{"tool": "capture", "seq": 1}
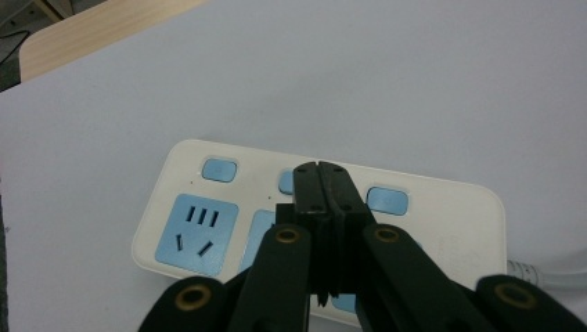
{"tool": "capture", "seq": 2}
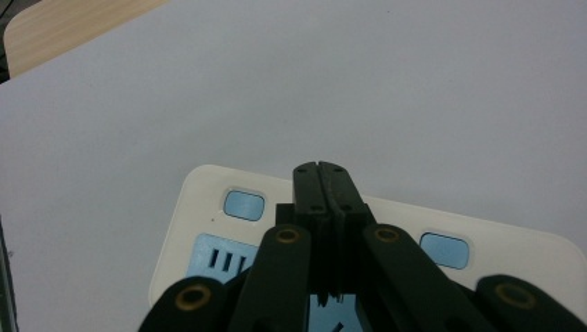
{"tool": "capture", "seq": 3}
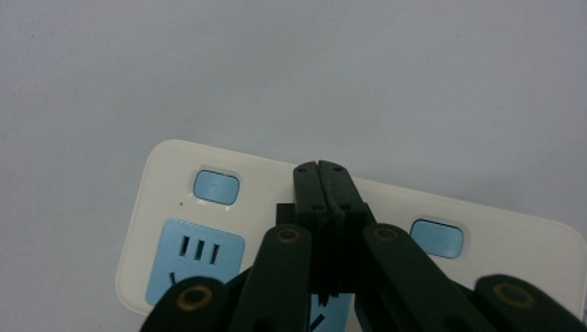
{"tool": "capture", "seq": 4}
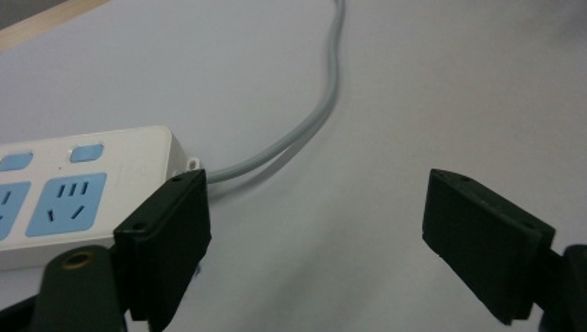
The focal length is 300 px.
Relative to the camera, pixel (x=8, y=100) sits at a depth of 25.2cm.
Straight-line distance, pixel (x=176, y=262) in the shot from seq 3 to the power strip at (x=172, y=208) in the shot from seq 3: 2.1cm.
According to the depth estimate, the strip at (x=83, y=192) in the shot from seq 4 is 16.0cm from the camera.
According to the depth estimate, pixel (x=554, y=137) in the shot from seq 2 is 15.4cm from the camera.
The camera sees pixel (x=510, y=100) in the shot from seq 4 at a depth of 22.0cm.
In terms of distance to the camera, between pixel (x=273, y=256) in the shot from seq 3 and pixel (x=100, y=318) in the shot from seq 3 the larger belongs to pixel (x=100, y=318) in the shot from seq 3.
